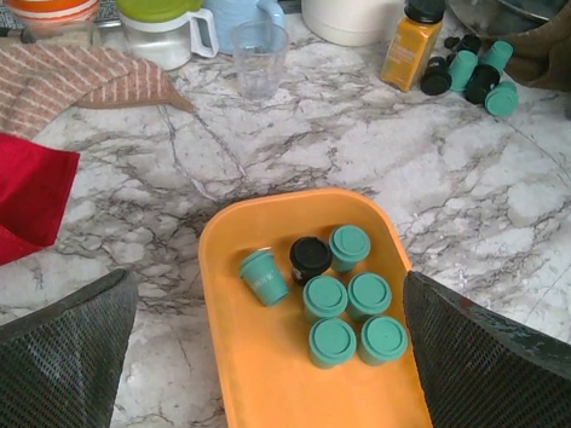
please estimate depth for the spot at column 237, row 372
=> 37.9 cm
please estimate depth for the spot at column 454, row 421
=> 10.8 cm
please estimate depth for the spot at column 301, row 7
=> 65.0 cm
please estimate depth for the spot at column 501, row 258
=> 46.9 cm
please estimate depth for the spot at column 428, row 391
=> 12.5 cm
